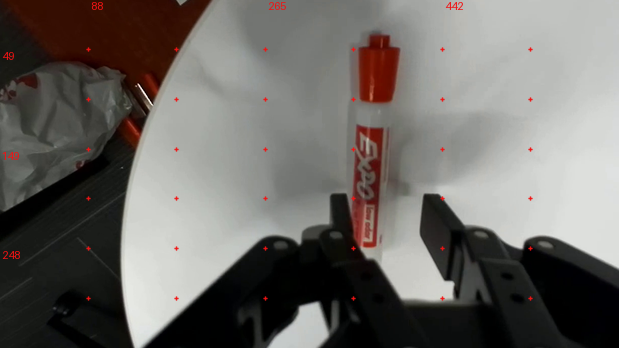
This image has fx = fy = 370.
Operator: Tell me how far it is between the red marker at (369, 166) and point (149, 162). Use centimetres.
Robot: 11.6 cm
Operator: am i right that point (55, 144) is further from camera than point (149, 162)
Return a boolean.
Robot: true
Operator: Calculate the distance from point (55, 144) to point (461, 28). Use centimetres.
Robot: 84.8 cm
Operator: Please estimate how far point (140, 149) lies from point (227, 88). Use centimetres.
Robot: 5.7 cm
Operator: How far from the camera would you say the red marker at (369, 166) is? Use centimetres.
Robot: 18.3 cm
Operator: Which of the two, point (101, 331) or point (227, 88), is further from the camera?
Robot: point (101, 331)
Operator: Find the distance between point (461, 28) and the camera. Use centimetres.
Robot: 17.6 cm
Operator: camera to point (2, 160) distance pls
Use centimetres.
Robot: 77.4 cm
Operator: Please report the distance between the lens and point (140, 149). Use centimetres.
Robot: 19.7 cm
